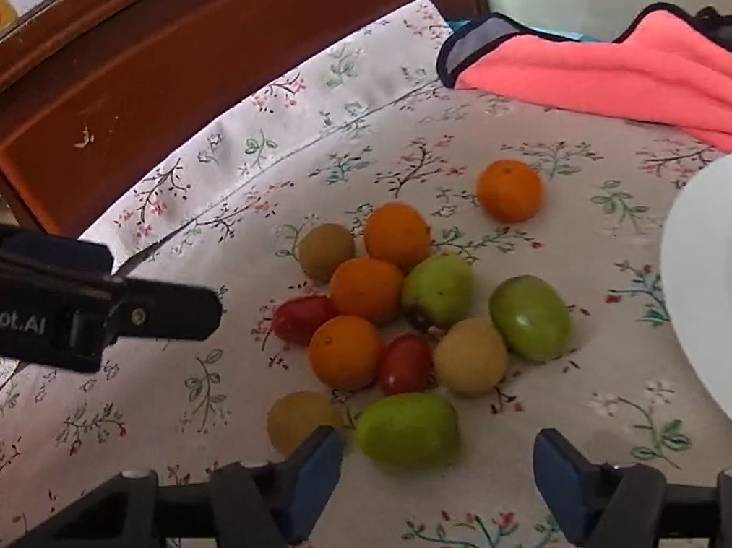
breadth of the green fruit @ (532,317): 1.0 inches
